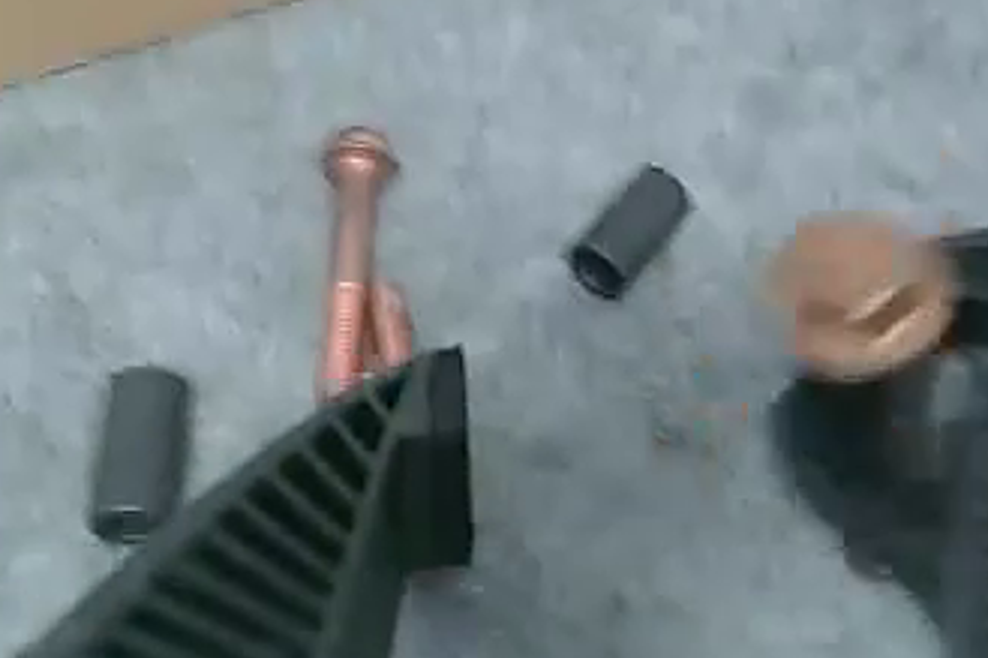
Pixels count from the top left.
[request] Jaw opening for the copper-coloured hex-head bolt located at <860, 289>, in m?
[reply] ~0.020 metres.
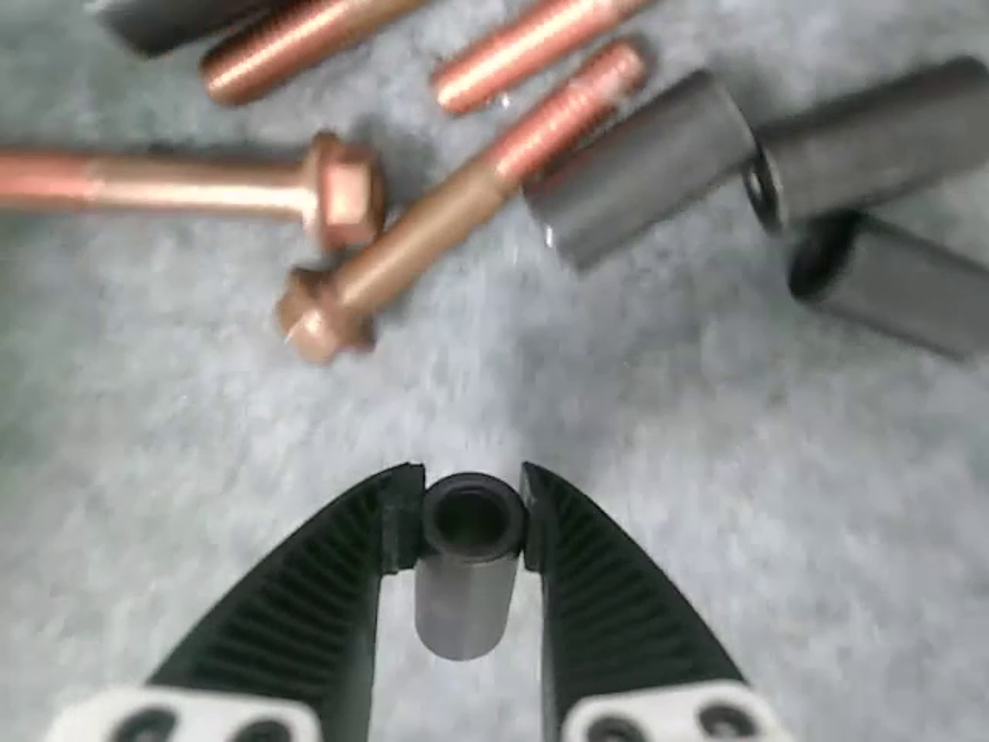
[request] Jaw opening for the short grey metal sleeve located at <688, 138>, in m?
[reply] ~0.016 metres.
